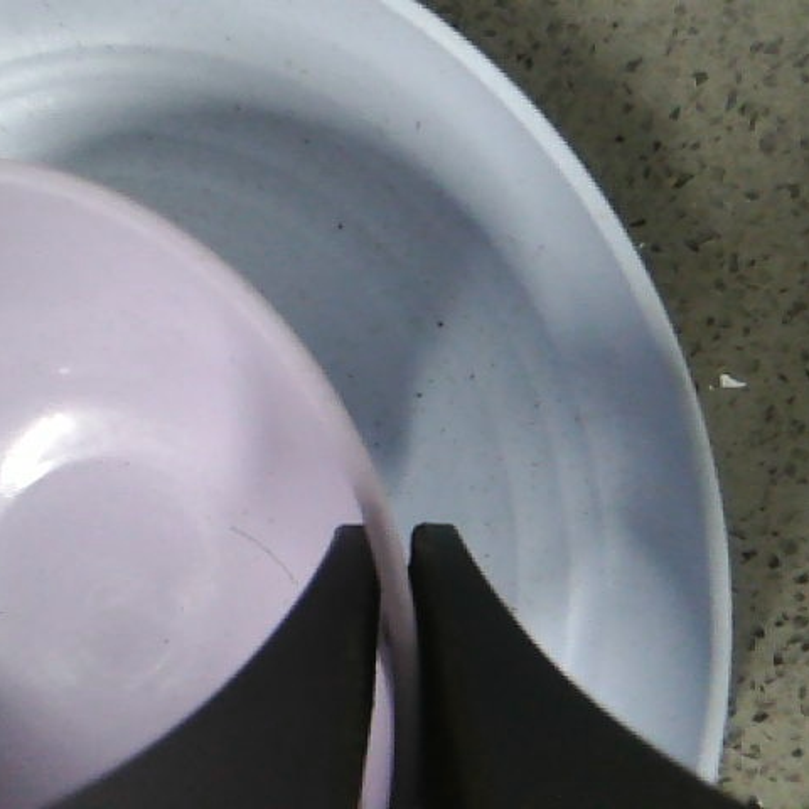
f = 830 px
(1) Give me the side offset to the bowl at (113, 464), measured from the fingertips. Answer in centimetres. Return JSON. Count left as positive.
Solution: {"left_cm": 5}
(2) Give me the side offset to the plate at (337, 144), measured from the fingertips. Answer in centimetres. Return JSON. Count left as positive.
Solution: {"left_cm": 1}
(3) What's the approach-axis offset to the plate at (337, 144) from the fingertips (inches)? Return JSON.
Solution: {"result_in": 2}
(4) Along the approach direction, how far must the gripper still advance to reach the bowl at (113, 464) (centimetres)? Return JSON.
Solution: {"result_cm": 4}
